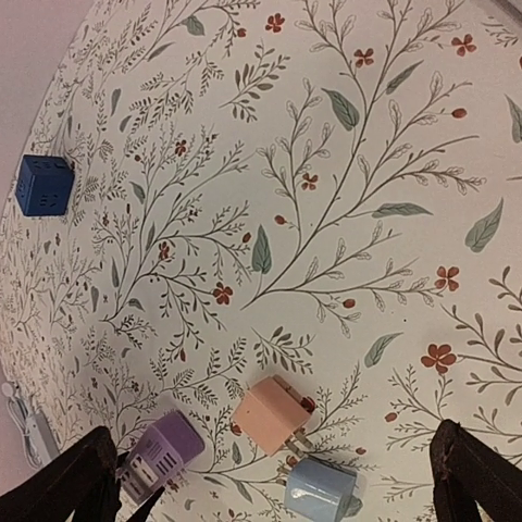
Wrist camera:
Question: In a 180-degree rotated copy of this photo, is the gripper to the right of the blue cube at pixel (46, 176)?
Answer: No.

Question: Which side, left or right, should the arm veer to deliberately nudge the purple power strip at pixel (170, 443)?
Answer: Left.

Question: Would pushing the blue cube at pixel (46, 176) to the left, as seen from the camera, move it toward the purple power strip at pixel (170, 443)?
Answer: No.

Question: If y counts upward from the bottom of the image, does min(y of the blue cube at pixel (46, 176), y of the purple power strip at pixel (170, 443)) equal the y of the blue cube at pixel (46, 176)?
Answer: No.

